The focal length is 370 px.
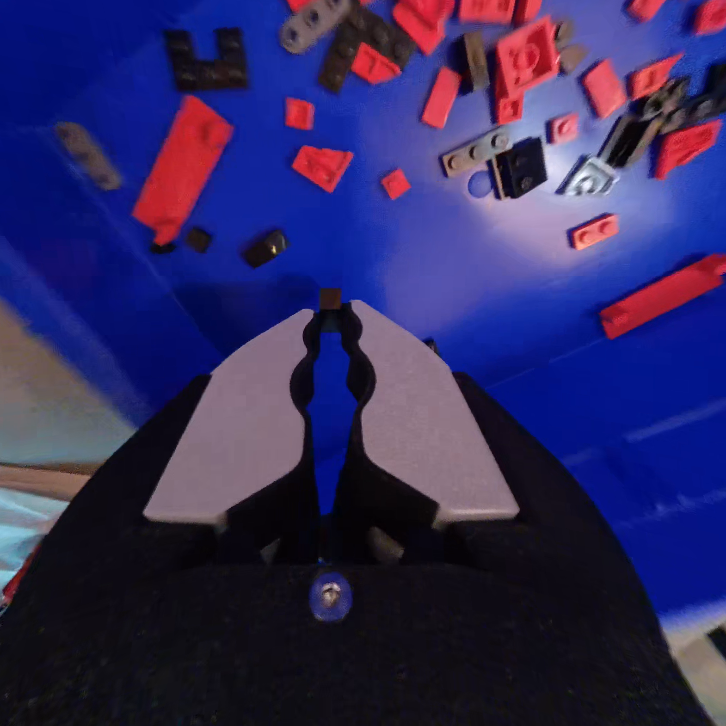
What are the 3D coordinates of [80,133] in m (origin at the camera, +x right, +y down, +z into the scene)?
(-0.097, -0.079, 0.115)

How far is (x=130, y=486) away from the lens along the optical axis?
6.7 cm

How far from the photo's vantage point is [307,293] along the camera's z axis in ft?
0.518

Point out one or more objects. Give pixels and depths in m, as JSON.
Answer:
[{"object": "blue bin", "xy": [373, 261], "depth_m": 0.153}, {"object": "long red plate", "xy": [181, 164], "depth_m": 0.123}, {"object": "black U-shaped plate", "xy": [208, 61], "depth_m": 0.110}, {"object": "red bar", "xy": [667, 294], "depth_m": 0.169}]

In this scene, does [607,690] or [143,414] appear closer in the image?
[607,690]

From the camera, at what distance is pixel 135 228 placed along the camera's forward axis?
0.136 meters

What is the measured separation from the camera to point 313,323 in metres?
0.114

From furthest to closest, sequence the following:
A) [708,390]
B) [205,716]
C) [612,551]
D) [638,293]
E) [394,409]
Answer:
[638,293] > [708,390] > [394,409] > [612,551] > [205,716]

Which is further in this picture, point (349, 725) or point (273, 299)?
point (273, 299)

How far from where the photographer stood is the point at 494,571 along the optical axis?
0.059 meters

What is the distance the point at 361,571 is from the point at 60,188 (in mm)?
149

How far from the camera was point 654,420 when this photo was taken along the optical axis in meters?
0.147

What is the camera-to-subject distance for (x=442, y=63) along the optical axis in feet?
0.389

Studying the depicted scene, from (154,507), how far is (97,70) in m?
0.134

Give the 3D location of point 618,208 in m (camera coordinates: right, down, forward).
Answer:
(0.099, -0.062, 0.151)

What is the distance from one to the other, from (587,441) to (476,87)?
13.2cm

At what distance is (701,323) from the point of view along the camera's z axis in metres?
0.165

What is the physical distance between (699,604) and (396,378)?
0.330 feet
